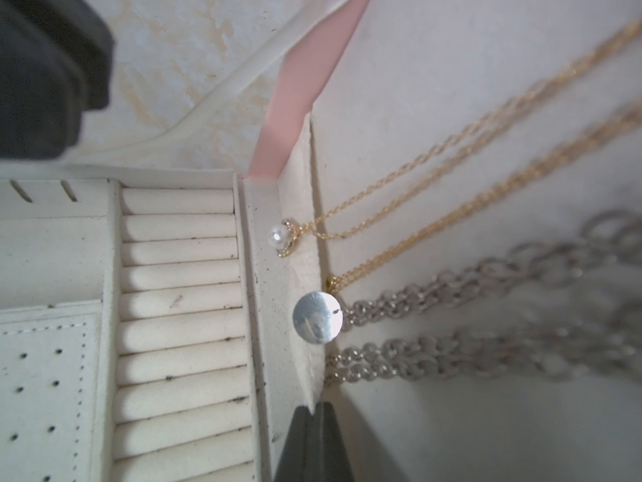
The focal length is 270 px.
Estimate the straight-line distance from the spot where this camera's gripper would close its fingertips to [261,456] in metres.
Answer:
0.05

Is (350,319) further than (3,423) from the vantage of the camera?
No

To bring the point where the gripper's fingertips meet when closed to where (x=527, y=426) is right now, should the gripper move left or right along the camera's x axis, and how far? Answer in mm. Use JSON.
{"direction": "right", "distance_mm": 44}

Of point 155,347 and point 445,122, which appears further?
point 155,347

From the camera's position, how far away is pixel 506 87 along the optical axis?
5.7 centimetres

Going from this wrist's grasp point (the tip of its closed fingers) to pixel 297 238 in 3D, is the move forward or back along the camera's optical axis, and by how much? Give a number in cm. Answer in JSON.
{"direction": "forward", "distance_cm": 3.3}

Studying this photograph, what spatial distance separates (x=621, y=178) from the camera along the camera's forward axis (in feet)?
0.15

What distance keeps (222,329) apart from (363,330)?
0.09m

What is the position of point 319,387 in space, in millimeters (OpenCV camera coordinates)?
(-1, 46, 88)

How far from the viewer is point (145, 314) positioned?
0.13 metres

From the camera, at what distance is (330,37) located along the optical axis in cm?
9.6

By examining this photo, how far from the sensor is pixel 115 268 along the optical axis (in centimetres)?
13.4

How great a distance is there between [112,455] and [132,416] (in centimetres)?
1.6

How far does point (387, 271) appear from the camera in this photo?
8.1 centimetres

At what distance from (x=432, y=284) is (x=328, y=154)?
6.5 centimetres

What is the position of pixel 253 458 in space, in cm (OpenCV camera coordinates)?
(-3.1, 9.4, 11.8)

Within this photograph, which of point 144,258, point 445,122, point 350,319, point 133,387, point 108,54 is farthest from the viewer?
point 144,258

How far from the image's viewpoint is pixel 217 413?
0.12m

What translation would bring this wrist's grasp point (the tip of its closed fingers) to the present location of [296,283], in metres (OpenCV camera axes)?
(-0.007, -0.037, 0.029)

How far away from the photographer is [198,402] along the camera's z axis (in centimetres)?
12.4

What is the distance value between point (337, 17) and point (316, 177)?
5.1 cm

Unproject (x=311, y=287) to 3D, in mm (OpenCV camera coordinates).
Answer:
(-4, 18, 111)

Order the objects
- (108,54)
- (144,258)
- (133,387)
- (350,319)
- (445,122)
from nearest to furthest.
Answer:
1. (108,54)
2. (445,122)
3. (350,319)
4. (133,387)
5. (144,258)

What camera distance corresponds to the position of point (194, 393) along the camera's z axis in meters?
0.12

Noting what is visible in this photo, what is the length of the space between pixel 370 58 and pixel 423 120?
0.03 m

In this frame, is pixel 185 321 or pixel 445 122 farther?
pixel 185 321
